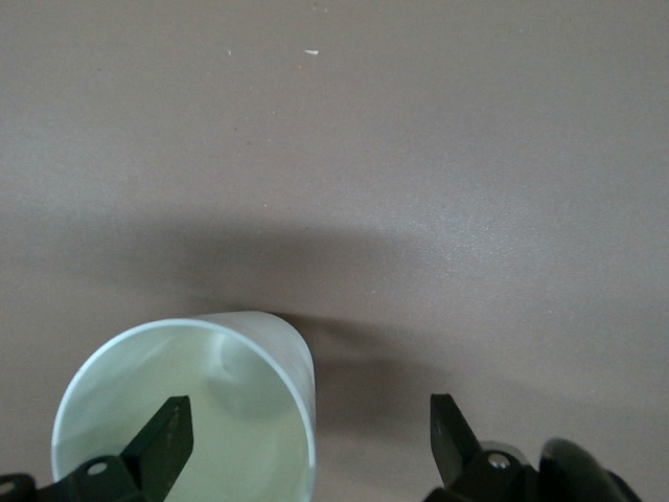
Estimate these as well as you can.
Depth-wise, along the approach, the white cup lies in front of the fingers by 30 mm.
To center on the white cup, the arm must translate left.
